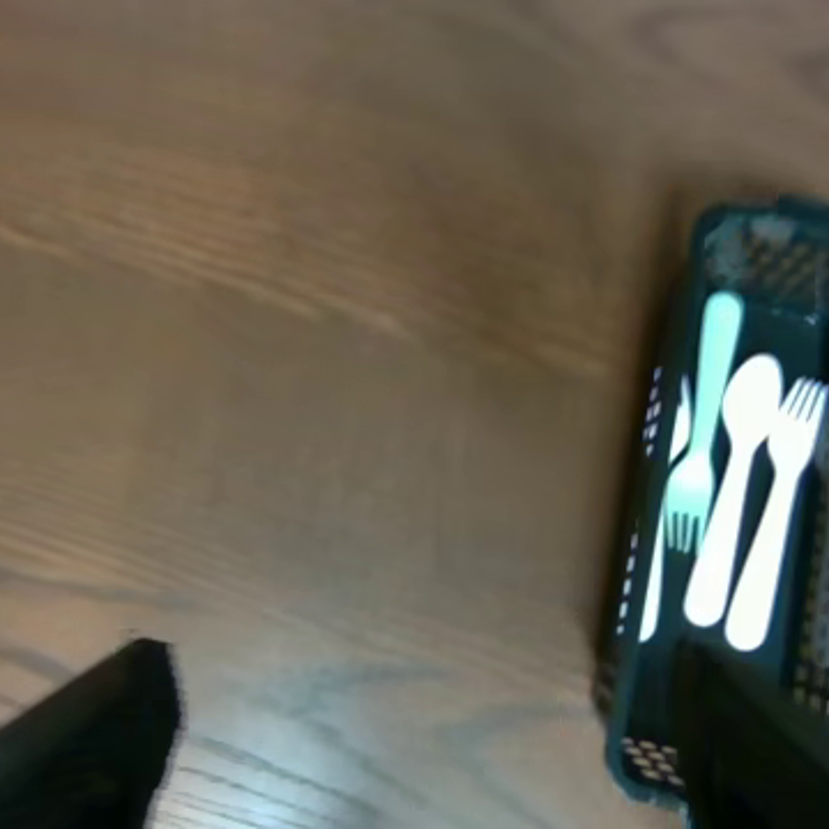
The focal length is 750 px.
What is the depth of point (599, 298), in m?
0.462
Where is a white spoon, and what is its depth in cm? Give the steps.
Position in the image: (749, 401)
Edge pixels: (693, 621), (763, 354)
Apparent size = √((763 − 693)² + (621 − 354)²) = 276 px
Physical size ≈ 16.3 cm
Distance = focal length × physical size ÷ apparent size = 750 × 16.3 ÷ 276 = 44.3 cm
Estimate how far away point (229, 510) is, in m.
0.434
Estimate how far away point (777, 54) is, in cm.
49.5
